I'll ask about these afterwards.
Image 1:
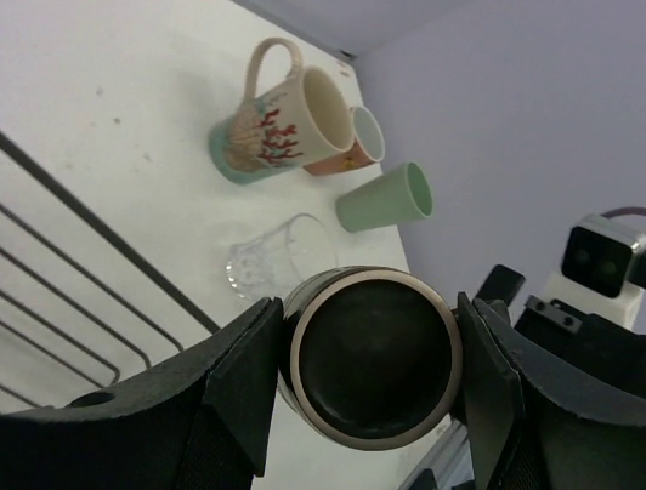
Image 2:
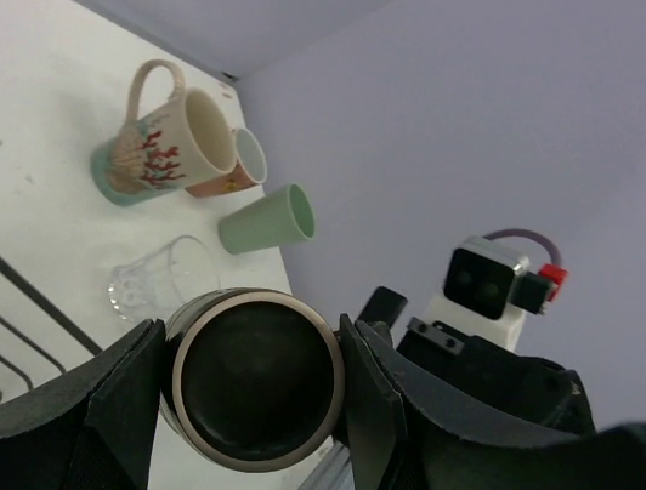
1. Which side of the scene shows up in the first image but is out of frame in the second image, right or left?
left
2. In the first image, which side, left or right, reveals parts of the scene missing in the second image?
left
